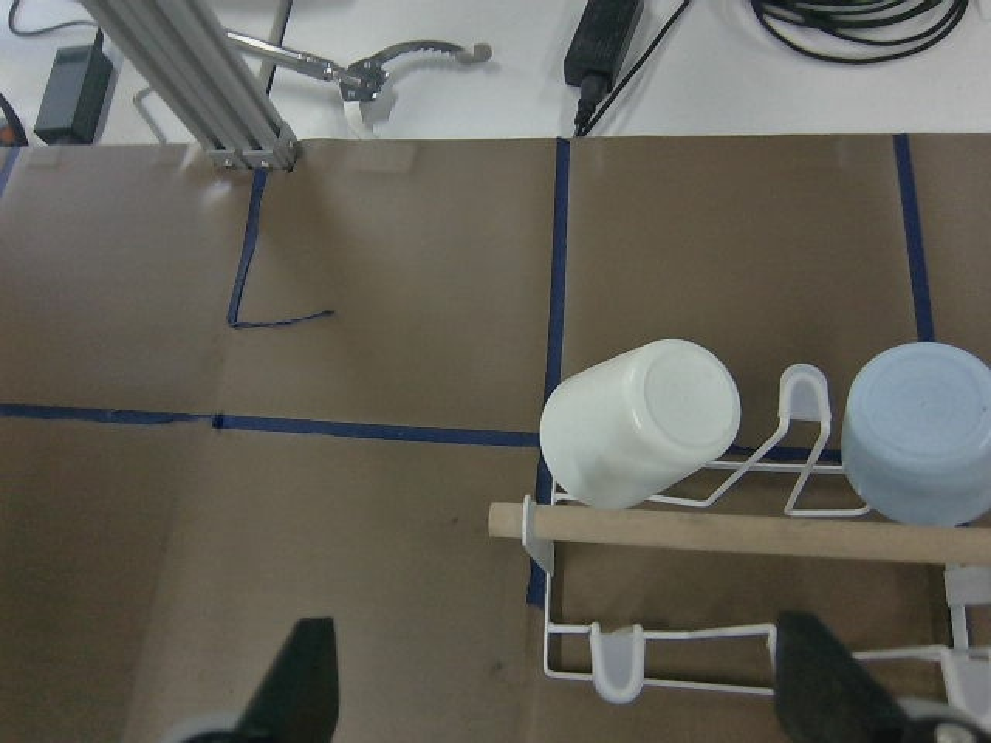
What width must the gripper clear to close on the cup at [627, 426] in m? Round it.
Around 0.06 meters
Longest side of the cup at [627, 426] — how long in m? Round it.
Around 0.10 meters
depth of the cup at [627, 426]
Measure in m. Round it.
Around 0.31 meters
